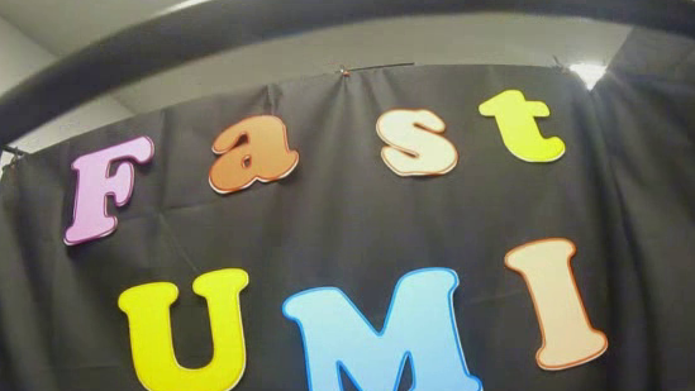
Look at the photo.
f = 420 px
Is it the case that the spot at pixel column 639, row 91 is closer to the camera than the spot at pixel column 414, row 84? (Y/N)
Y

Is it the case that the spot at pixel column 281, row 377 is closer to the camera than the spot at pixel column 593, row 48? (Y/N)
Y

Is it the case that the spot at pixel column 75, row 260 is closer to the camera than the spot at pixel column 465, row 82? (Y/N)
Y

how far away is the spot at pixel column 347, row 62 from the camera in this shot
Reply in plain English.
The spot at pixel column 347, row 62 lies at roughly 108.2 inches from the camera.

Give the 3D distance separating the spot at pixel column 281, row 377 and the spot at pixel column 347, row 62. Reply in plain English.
A string stretched from the spot at pixel column 281, row 377 to the spot at pixel column 347, row 62 would measure 99.4 inches.

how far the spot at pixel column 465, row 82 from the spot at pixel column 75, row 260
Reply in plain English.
Between the spot at pixel column 465, row 82 and the spot at pixel column 75, row 260, the distance is 47.3 inches.

